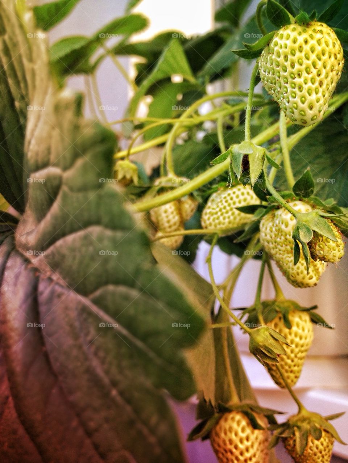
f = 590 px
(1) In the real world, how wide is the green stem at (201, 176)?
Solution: 0.3 cm
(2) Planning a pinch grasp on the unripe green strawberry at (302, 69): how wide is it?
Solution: 2.8 cm
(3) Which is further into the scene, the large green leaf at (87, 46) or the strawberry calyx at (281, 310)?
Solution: the large green leaf
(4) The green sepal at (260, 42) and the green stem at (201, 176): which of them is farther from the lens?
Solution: the green stem
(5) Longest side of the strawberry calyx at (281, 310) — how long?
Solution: 3.4 cm
